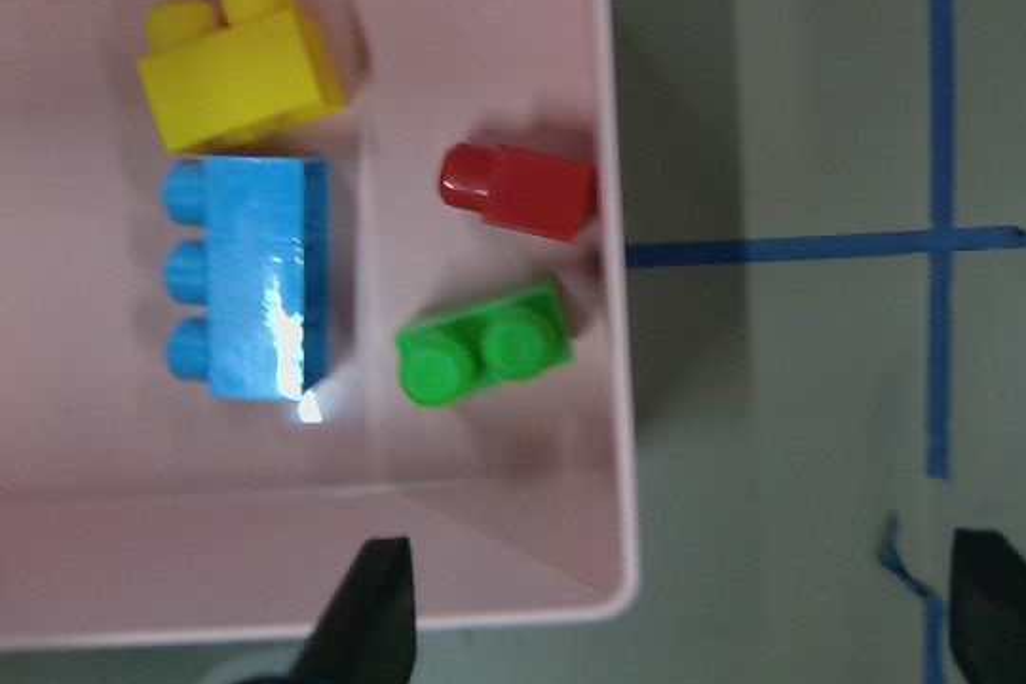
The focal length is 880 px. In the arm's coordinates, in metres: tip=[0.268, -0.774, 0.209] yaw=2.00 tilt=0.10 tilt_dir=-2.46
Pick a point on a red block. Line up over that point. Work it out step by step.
Red block: pixel (521, 189)
Where the gripper would land: (655, 363)
Gap right in the image ≈ -0.050 m
Gap up in the image ≈ 0.073 m
Image right, in the arm's axes = (cos(yaw), sin(yaw)) = (cos(2.00), sin(2.00)) = (-0.416, 0.909)
Image up, in the arm's axes = (-sin(yaw), cos(yaw)) = (-0.909, -0.416)
Move = gap right × image right + gap up × image up = -0.050 × (-0.416, 0.909) + 0.073 × (-0.909, -0.416) = (-0.046, -0.076) m
Target = tip + move = (0.268, -0.774) + (-0.046, -0.076) = (0.222, -0.850) m
Distance to move = √((-0.046)² + (-0.076)²) = 0.089 m
Lined up before moving (within 0.02 m)? 0.089 ≥ 0.02, so no
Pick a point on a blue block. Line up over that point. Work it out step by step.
Blue block: pixel (259, 263)
Where the gripper would land: (655, 363)
Gap right in the image ≈ -0.152 m
Gap up in the image ≈ 0.048 m
Image right, in the arm's axes = (cos(yaw), sin(yaw)) = (cos(2.00), sin(2.00)) = (-0.416, 0.909)
Image up, in the arm's axes = (-sin(yaw), cos(yaw)) = (-0.909, -0.416)
Move = gap right × image right + gap up × image up = -0.152 × (-0.416, 0.909) + 0.048 × (-0.909, -0.416) = (0.020, -0.158) m
Target = tip + move = (0.268, -0.774) + (0.020, -0.158) = (0.288, -0.932) m
Distance to move = √(0.020² + (-0.158)²) = 0.159 m
Lined up before moving (within 0.02 m)? 0.159 ≥ 0.02, so no
